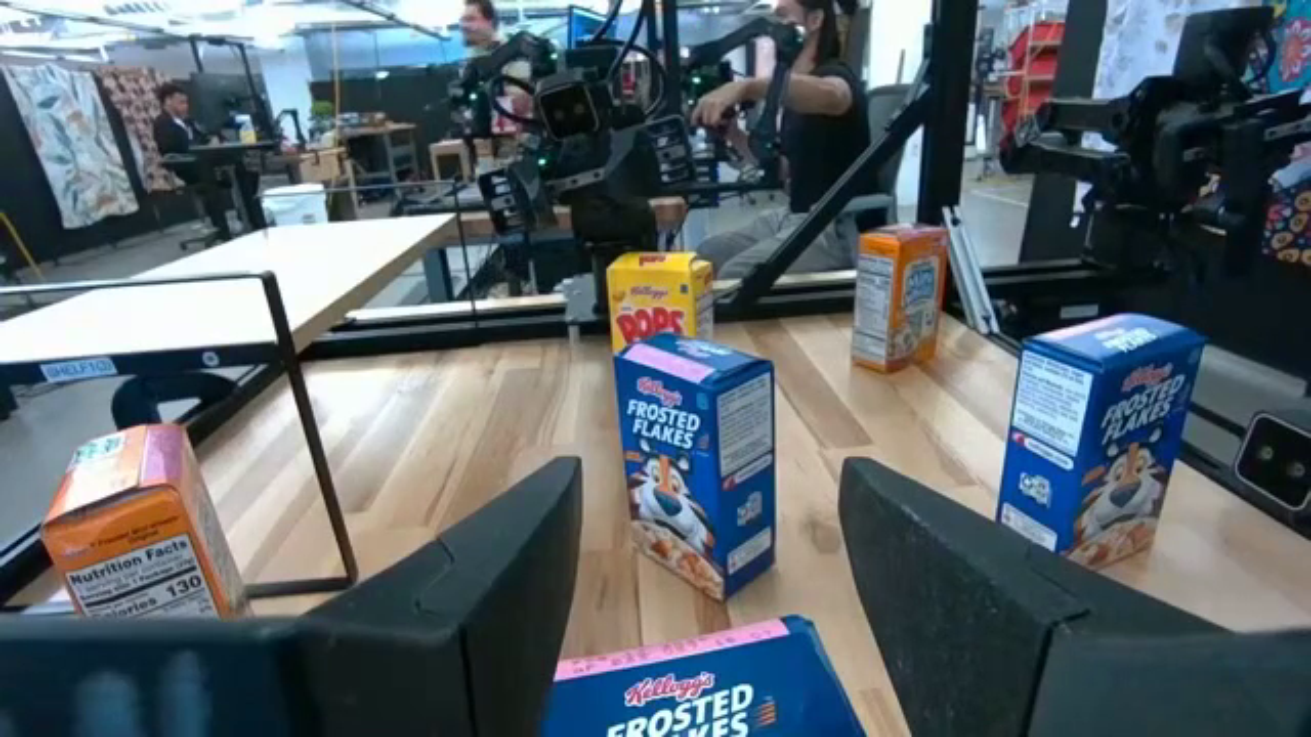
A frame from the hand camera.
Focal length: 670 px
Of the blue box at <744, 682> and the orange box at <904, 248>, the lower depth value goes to the blue box.
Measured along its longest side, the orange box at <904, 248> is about 12.8 cm.
